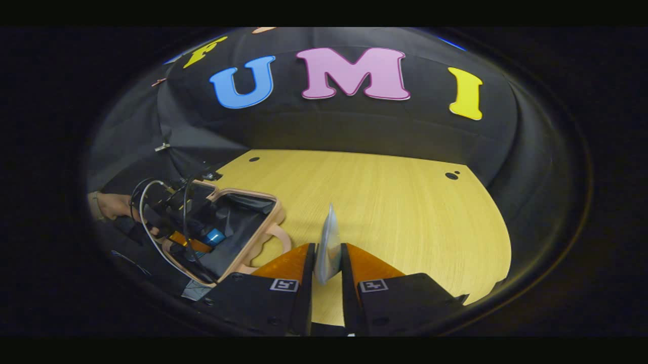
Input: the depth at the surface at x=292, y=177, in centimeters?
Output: 54.0
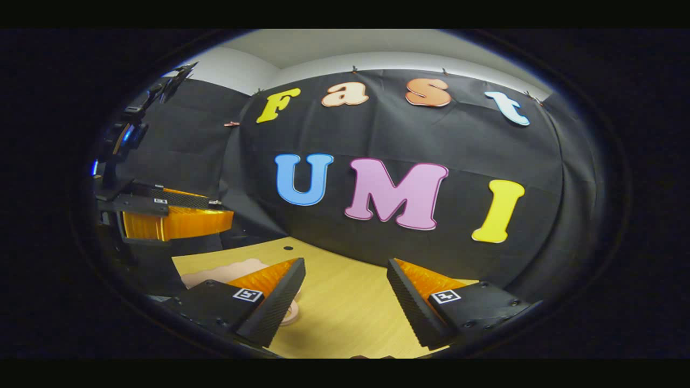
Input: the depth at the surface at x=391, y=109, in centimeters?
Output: 49.4
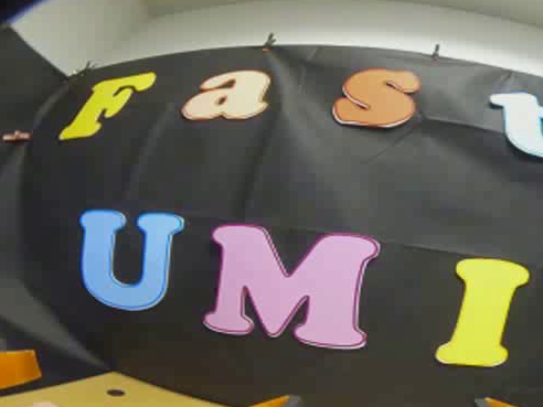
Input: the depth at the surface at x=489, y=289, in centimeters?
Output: 56.6
